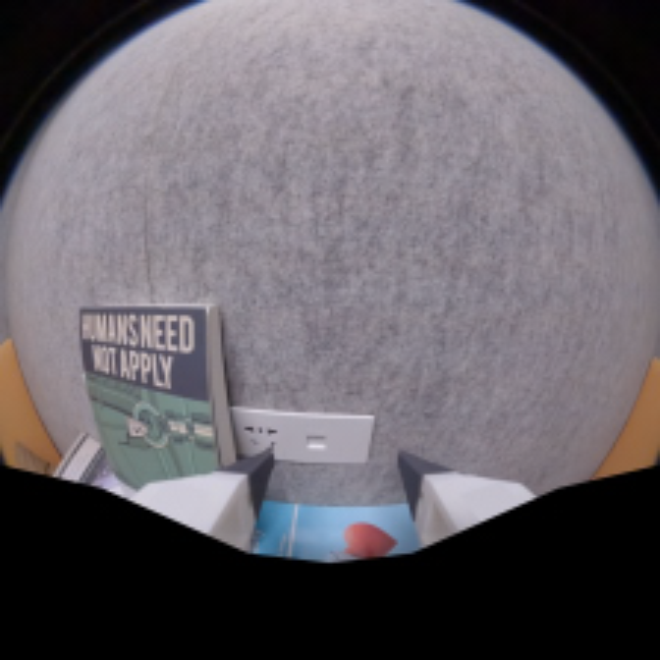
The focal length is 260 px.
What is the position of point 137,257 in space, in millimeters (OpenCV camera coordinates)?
(-128, -49, 129)

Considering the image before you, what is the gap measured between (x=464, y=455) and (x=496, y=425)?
0.037 meters

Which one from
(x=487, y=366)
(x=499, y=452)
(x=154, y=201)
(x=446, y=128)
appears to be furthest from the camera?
(x=499, y=452)

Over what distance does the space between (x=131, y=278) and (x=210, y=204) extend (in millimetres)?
81

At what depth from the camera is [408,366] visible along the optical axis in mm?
147

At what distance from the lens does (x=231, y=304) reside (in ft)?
0.455

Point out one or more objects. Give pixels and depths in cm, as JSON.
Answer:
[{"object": "grey felt wall", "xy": [369, 237], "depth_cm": 12.1}, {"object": "dark green book", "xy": [148, 390], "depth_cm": 12.8}, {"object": "blue-covered book", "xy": [316, 531], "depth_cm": 17.8}]

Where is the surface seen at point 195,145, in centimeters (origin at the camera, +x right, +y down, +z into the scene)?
(-7.7, -10.7, 10.2)

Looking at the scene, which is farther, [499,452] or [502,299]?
[499,452]

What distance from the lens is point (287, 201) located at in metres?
0.116

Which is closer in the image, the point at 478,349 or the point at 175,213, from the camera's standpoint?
the point at 175,213

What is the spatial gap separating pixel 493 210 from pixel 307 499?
10.52 inches

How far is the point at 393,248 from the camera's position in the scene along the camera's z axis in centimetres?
12.3

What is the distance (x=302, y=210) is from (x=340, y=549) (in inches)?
9.92

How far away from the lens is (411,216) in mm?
116

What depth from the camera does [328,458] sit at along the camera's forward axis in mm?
176

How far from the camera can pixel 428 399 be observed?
15.5 centimetres

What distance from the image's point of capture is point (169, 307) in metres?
0.122
